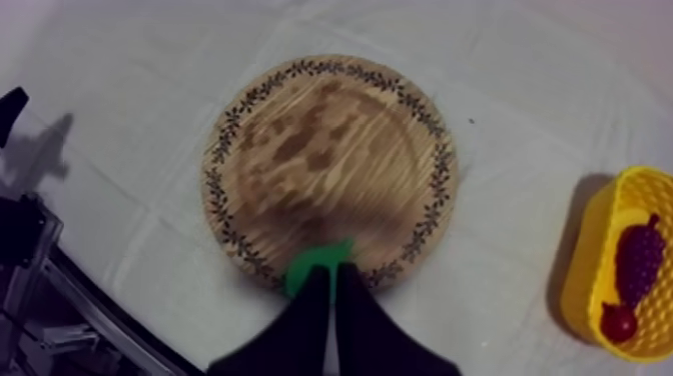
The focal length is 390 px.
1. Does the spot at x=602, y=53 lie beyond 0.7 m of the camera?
Nope
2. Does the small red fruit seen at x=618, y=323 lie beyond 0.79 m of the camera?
Nope
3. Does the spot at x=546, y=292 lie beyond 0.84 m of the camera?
Nope
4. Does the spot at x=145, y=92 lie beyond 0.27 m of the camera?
Yep
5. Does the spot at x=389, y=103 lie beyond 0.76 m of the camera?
Nope
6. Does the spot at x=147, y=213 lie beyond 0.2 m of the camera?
Yep
